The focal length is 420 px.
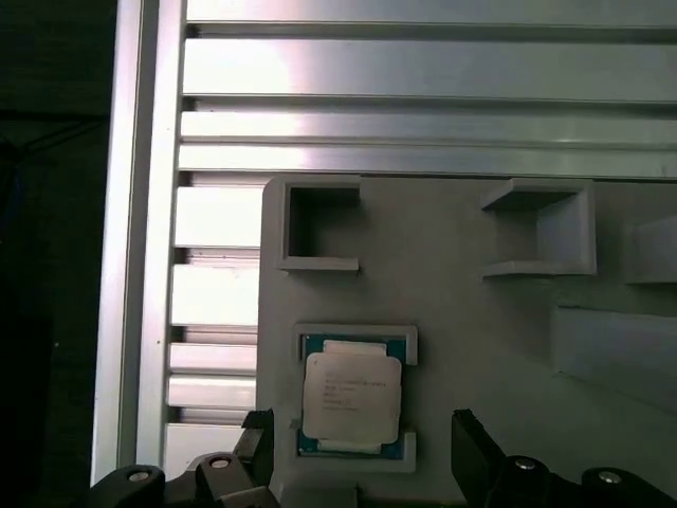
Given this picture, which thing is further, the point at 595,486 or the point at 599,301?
the point at 599,301

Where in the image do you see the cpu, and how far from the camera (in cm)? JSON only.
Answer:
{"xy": [351, 398], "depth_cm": 18.6}

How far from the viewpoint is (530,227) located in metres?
0.204

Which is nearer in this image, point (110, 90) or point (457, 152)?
point (457, 152)

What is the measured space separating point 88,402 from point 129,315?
102.2cm

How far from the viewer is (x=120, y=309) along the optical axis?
212mm

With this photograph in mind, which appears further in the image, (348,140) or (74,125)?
(74,125)

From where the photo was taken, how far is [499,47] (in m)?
0.217

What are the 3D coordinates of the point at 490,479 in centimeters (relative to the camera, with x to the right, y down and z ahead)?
(4.0, 5.8, 10.9)

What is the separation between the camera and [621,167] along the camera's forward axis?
0.694ft

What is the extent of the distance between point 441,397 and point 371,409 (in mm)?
37

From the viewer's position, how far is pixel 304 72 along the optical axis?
0.717ft

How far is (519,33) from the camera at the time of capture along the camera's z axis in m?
0.218

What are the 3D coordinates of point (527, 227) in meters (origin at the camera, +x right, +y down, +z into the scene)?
(0.093, -0.015, 0.204)

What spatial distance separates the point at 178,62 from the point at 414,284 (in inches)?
6.63

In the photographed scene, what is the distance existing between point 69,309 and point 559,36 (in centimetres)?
117.4

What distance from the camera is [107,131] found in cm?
108.2

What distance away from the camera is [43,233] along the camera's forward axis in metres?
1.065
